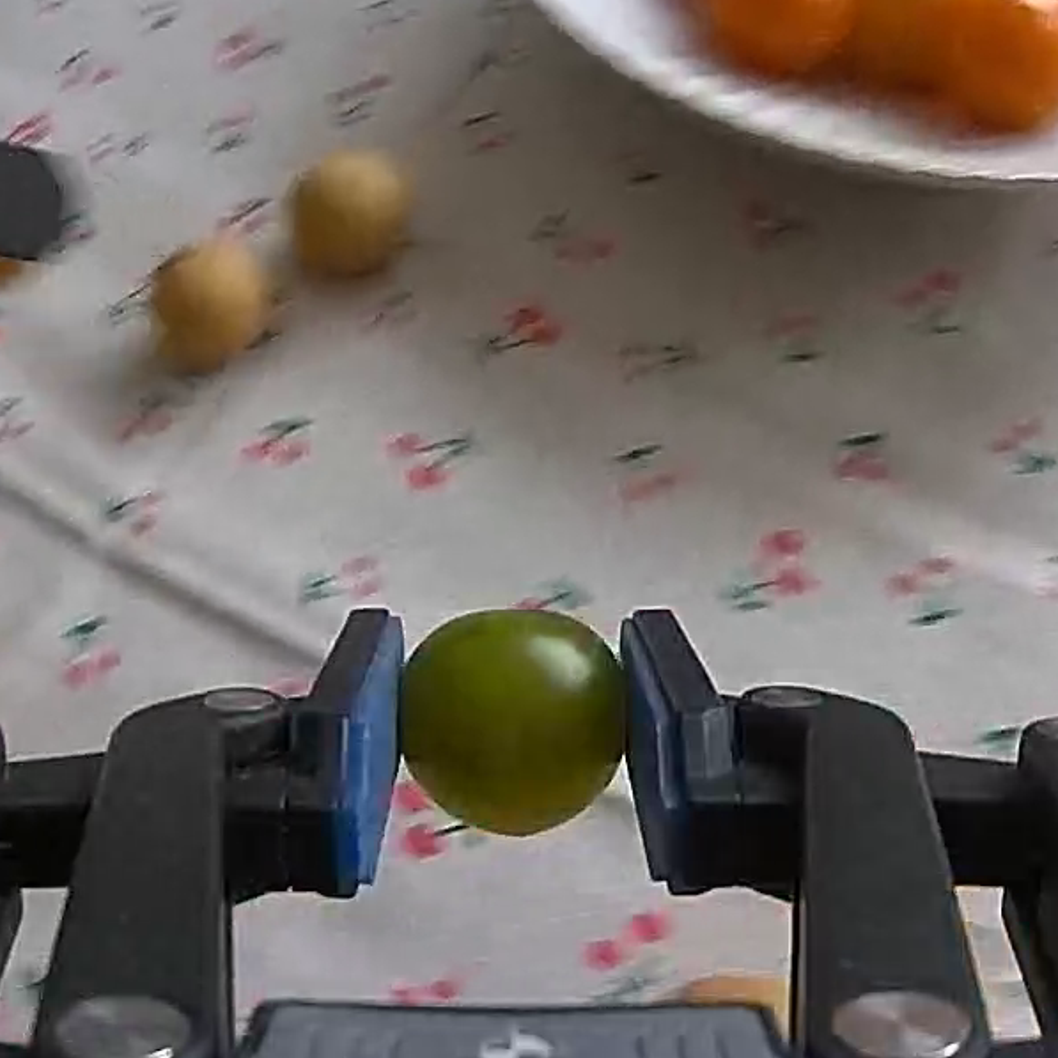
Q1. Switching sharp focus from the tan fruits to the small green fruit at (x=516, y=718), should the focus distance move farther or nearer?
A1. nearer

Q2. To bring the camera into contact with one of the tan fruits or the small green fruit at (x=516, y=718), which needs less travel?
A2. the small green fruit

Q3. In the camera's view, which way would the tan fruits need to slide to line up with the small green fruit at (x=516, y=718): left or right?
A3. right

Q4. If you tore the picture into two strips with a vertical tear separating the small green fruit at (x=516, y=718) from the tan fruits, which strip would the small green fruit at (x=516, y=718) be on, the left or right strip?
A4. right

